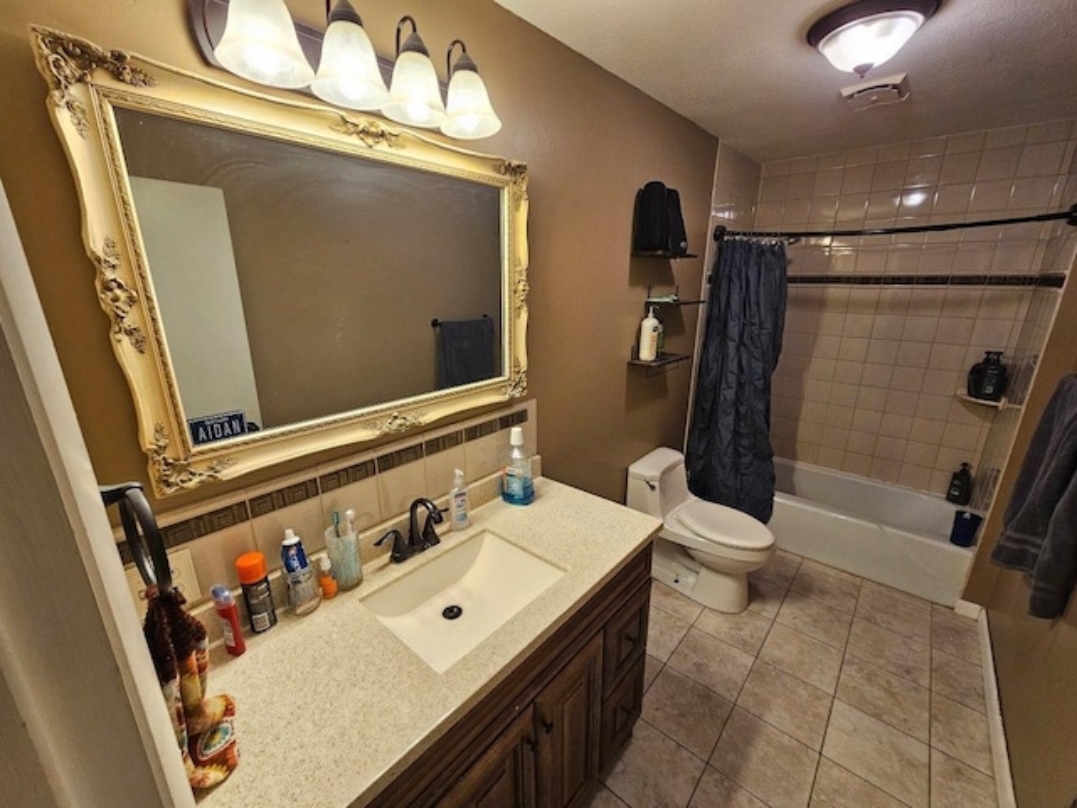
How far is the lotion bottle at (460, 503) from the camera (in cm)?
129.6
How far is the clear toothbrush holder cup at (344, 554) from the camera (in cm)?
103.5
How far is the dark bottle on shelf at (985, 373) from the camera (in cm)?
228.5
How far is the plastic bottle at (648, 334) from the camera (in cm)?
196.7
